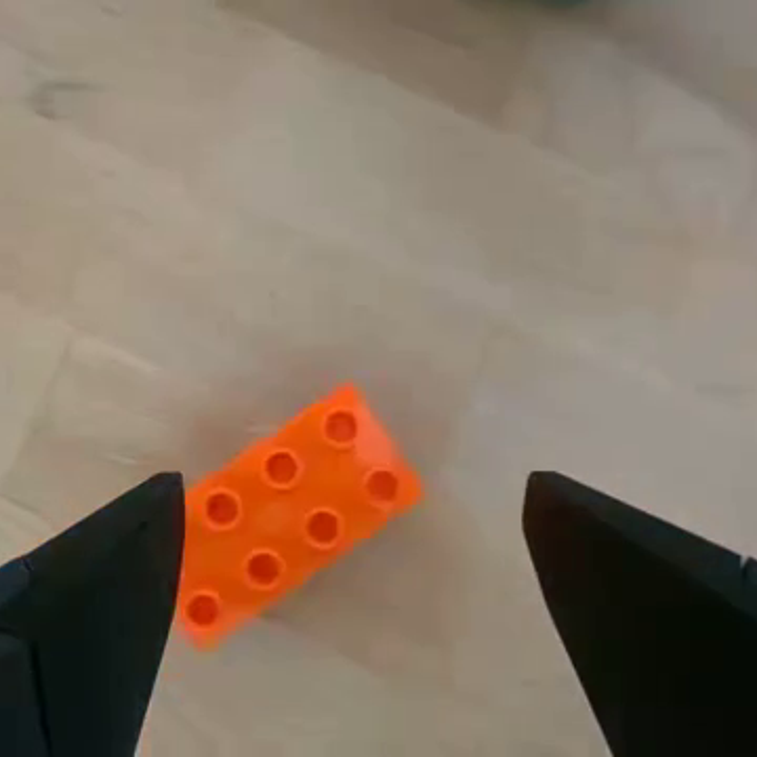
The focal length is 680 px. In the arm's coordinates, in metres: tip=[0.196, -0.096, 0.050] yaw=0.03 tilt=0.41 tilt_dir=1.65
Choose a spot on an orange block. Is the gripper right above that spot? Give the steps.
Orange block: at (291, 512)
Where the gripper would land: (343, 479)
Offset right in the picture ≈ -0.010 m
Offset up in the picture ≈ -0.006 m
Picture right, in the arm's axes = (cos(yaw), sin(yaw)) = (cos(0.03), sin(0.03)) = (1.000, 0.030)
Picture up, in the arm's axes = (-sin(yaw), cos(yaw)) = (-0.030, 1.000)
Move = offset right × picture right + offset up × picture up = -0.010 × (1.000, 0.030) + (-0.006) × (-0.030, 1.000) = (-0.010, -0.006) m
Goal = tip + move = (0.196, -0.096) + (-0.010, -0.006) = (0.186, -0.102) m
Length of the move = √((-0.010)² + (-0.006)²) = 0.012 m
Lined up (within 0.02 m)? 0.012 < 0.02, so yes
